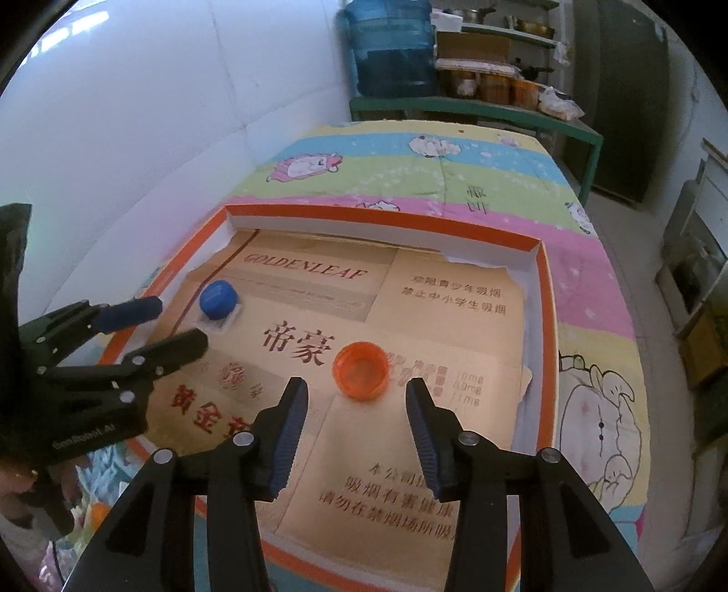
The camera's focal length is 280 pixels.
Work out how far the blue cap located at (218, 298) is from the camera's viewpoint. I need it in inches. 7.4 in.
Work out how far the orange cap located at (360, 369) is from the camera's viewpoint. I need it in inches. 6.0 in.
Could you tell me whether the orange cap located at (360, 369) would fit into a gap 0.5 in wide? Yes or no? No.
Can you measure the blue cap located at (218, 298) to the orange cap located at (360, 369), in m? 0.117 m.
